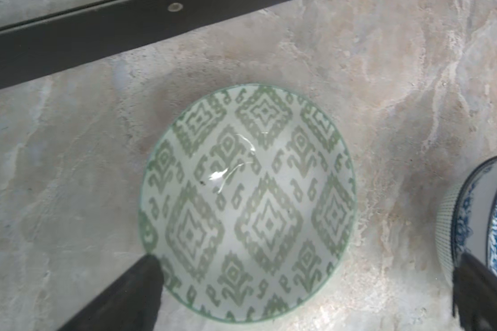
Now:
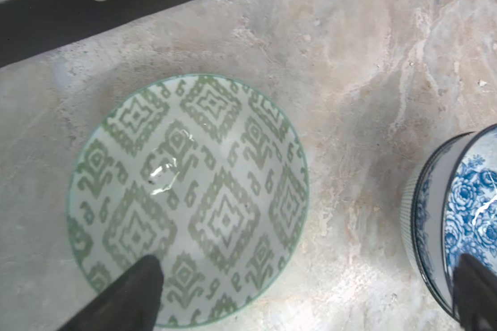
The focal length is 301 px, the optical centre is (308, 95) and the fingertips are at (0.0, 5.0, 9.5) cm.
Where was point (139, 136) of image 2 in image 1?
[197, 139]
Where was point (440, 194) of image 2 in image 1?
[484, 212]
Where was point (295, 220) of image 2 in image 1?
[342, 228]
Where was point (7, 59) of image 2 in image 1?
[82, 61]
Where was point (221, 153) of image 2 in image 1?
[266, 159]
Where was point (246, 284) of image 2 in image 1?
[295, 286]
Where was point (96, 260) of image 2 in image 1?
[161, 253]
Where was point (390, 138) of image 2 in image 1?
[423, 155]
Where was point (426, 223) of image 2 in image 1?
[468, 240]
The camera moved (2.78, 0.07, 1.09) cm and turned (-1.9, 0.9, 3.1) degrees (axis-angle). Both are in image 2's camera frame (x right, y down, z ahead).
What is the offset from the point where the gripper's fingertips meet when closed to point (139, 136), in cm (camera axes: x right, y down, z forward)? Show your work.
Match in image 1: (197, 139)
Lens distortion: small
Corrected for the turn = (197, 139) rotated by (1.9, -0.9, -3.1) degrees = (194, 135)
Disparity in x = 194 - 139 = 55 px
Pixels from centre = 194 - 308 = -114 px
Depth = (focal length * move right - pixels from centre * move ahead) / disparity = (301 * 2.78 - (-114) * 1.09) / 55 = (836.78 - (-124.26)) / 55 = 961.04 / 55 = 17.5 cm
Right of the camera: about -9.8 cm
Down from the camera: about 2.2 cm
Offset = (right, down, depth) - fingertips = (-9.8, 2.2, 17.5) - (0.0, 5.0, 9.5) = (-9.8, -2.8, 8.0) cm
Between the fingers? no
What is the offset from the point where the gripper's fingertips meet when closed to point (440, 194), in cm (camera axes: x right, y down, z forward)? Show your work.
Match in image 1: (484, 212)
Lens distortion: small
Corrected for the turn = (484, 212) rotated by (1.9, -0.9, -3.1) degrees = (481, 190)
Disparity in x = 481 - 440 = 41 px
Pixels from centre = 481 - 308 = 173 px
Depth = (focal length * move right - pixels from centre * move ahead) / disparity = (301 * 2.78 - 173 * 1.09) / 41 = (836.78 - 188.57) / 41 = 648.21 / 41 = 15.8 cm
Right of the camera: about 6.9 cm
Down from the camera: about 4.9 cm
Offset = (right, down, depth) - fingertips = (6.9, 4.9, 15.8) - (0.0, 5.0, 9.5) = (6.9, -0.1, 6.3) cm
Between the fingers? no
